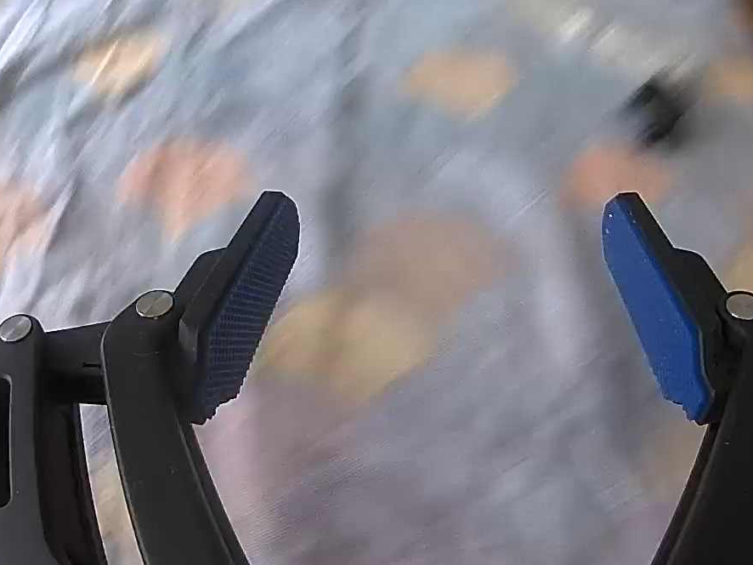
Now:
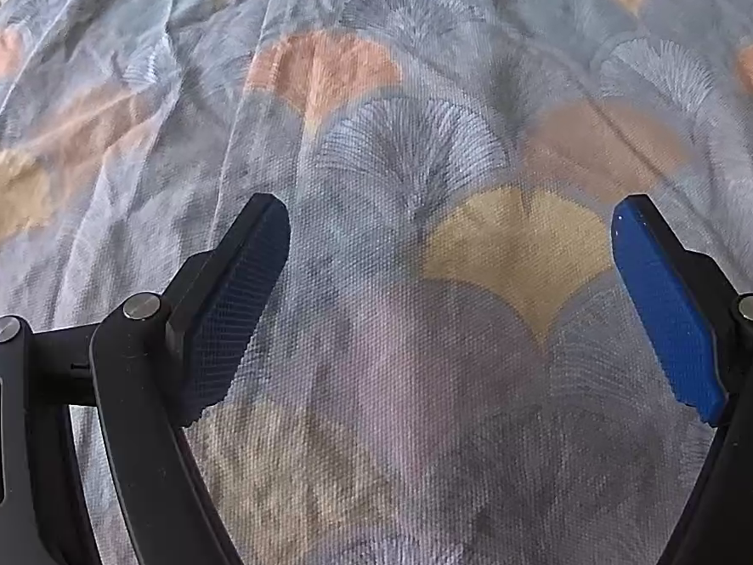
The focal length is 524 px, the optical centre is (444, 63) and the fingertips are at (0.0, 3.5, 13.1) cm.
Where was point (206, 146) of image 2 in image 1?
[92, 247]
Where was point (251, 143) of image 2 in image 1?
[127, 247]
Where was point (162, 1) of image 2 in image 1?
[54, 100]
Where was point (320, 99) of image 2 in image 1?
[184, 207]
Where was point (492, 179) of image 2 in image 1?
[311, 296]
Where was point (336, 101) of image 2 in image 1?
[197, 210]
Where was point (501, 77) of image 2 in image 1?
[335, 194]
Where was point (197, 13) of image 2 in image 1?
[85, 114]
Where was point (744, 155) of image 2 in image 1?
[553, 271]
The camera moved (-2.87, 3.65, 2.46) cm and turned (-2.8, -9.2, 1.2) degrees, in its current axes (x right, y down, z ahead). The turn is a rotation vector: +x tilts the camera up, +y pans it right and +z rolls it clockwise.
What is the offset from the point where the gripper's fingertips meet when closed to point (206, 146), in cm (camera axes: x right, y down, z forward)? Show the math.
Match in image 1: (92, 247)
Lens distortion: too large to triangulate
Estimated depth ≈ 15.2 cm
Right of the camera ≈ -7.5 cm
Down from the camera ≈ 2.6 cm
Offset = (right, down, depth) − fingertips = (-7.5, 2.6, 15.2) − (0.0, 3.5, 13.1) = (-7.5, -0.9, 2.1) cm
Between the fingers? no
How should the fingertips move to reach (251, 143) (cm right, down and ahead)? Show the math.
Match in image 1: (127, 247)
Lens distortion: too large to triangulate
Estimated depth ≈ 15.4 cm
Right of the camera ≈ -6.0 cm
Down from the camera ≈ 2.5 cm
Offset = (right, down, depth) − fingertips = (-6.0, 2.5, 15.4) − (0.0, 3.5, 13.1) = (-6.0, -1.0, 2.3) cm
Between the fingers? no
